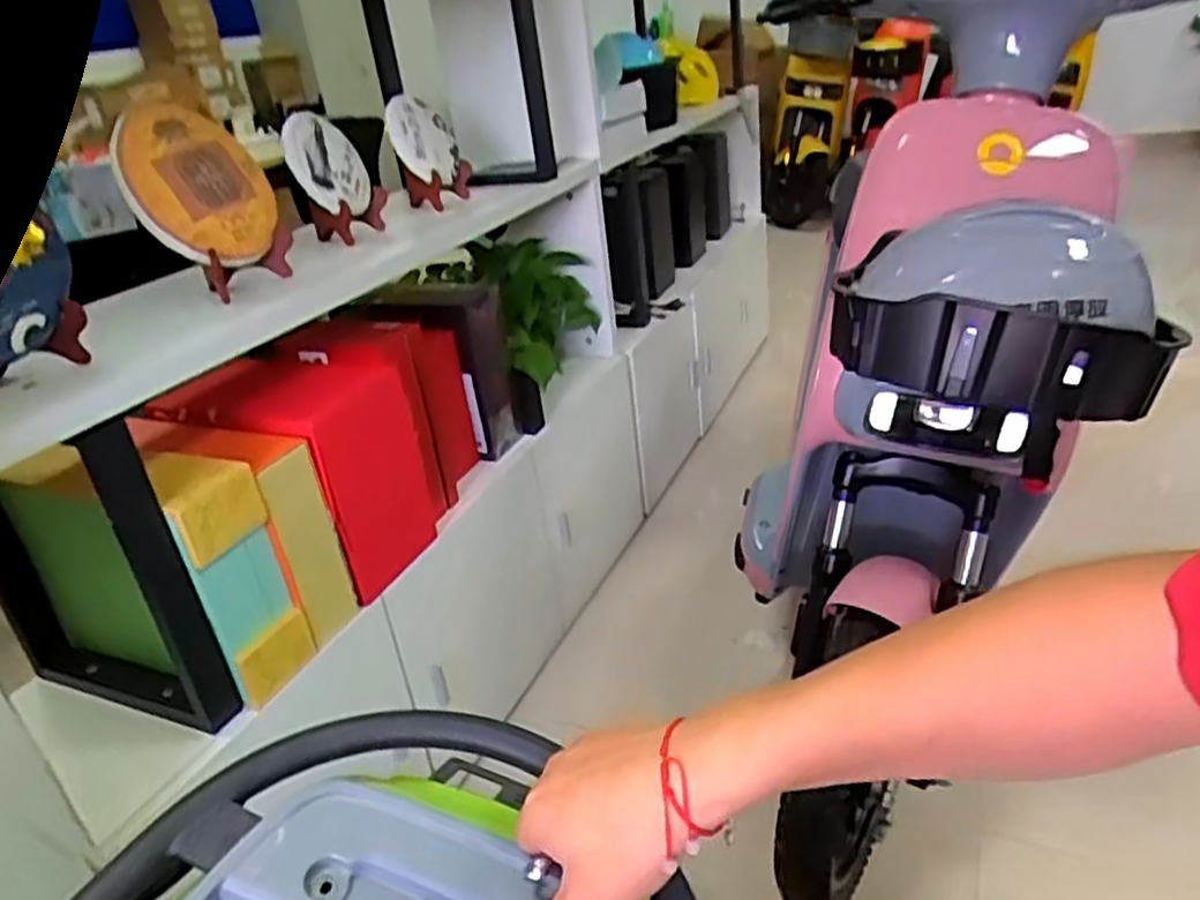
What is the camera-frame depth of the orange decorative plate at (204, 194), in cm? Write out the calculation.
Opposite edges: (122, 113), (264, 256)
True span across the view ≈ 22.5 cm
Span in the image = √((264 − 122)² + (256 − 113)²) = 202 px
Focal length ≈ 830 px
Distance from the camera = focal length × true span / span in the image = 830 × 22.5 / 202 = 92.5 cm
